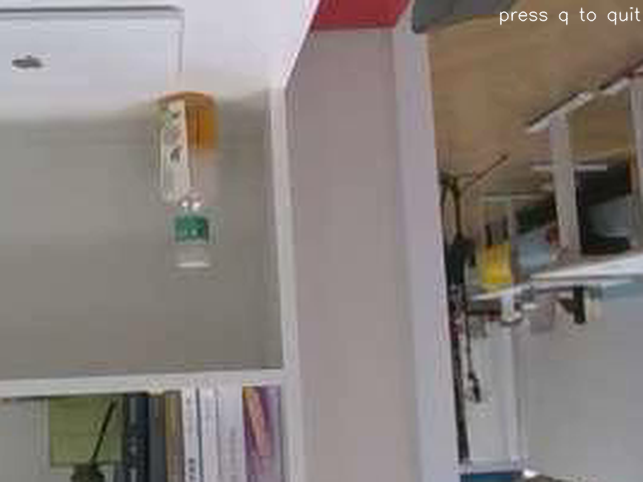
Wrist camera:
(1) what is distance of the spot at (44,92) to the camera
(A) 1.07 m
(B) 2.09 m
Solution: (A) 1.07 m
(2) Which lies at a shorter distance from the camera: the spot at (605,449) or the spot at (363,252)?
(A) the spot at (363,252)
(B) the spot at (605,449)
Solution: (A) the spot at (363,252)
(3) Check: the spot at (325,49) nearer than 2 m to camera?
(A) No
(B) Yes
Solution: (B) Yes
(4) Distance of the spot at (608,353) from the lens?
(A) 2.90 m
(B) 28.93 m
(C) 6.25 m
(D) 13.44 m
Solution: (C) 6.25 m
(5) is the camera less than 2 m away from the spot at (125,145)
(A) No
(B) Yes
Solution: (B) Yes
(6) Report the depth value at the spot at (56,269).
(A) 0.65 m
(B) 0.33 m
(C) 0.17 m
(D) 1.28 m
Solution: (D) 1.28 m
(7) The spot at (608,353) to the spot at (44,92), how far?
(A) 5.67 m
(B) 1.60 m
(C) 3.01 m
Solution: (A) 5.67 m
